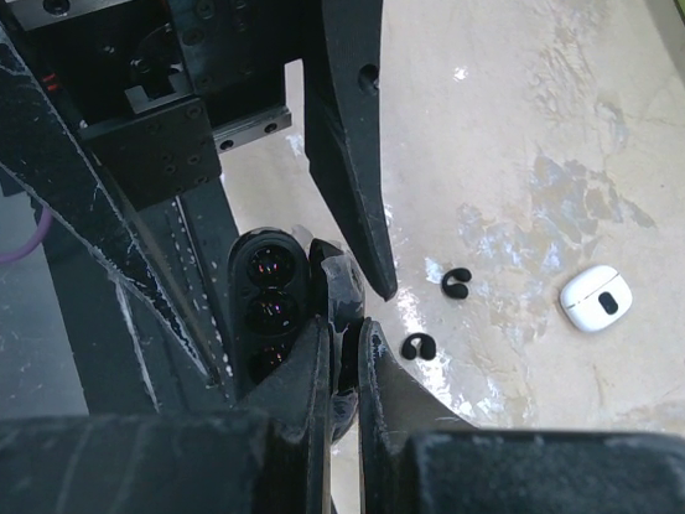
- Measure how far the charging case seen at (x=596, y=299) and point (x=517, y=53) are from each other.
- Approx. 0.229 m.
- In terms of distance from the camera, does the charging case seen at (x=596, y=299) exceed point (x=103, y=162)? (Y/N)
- Y.
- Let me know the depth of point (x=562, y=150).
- Approx. 0.424 m.
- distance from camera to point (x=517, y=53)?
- Approx. 0.440 m.
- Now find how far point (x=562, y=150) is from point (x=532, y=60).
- Approx. 0.089 m.
